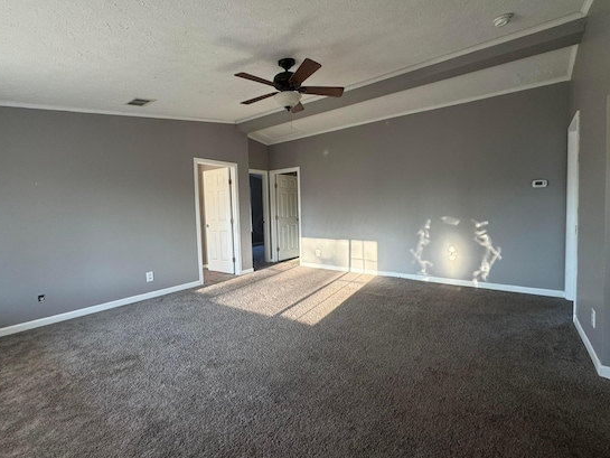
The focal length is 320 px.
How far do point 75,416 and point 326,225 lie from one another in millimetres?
4767

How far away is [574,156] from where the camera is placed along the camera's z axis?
360 centimetres

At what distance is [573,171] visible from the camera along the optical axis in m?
3.67

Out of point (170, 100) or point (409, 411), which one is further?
point (170, 100)

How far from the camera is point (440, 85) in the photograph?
163 inches

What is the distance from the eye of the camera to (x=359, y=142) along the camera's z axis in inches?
224

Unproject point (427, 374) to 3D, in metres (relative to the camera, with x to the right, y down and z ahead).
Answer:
(0.92, 1.09, 2.43)

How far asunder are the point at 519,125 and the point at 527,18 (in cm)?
191

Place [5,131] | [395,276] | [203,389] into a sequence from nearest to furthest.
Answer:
[203,389]
[5,131]
[395,276]

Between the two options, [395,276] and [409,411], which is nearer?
[409,411]

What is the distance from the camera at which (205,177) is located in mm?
6307

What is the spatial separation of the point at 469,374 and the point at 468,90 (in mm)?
3631

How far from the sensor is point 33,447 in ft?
6.05

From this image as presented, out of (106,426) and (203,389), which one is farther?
(203,389)

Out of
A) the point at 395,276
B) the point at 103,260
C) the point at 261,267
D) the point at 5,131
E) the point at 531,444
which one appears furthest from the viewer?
the point at 261,267

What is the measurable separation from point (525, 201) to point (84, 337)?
551cm

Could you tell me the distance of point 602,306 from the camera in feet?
7.56

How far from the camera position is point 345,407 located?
2.07 meters

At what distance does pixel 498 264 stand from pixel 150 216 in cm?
503

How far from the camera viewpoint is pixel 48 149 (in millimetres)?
3787

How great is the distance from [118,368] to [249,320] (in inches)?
52.4

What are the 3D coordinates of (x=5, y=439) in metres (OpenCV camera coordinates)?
(-1.76, 1.23, 1.92)

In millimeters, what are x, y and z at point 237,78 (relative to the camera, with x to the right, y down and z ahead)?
(-742, -1662, 3538)
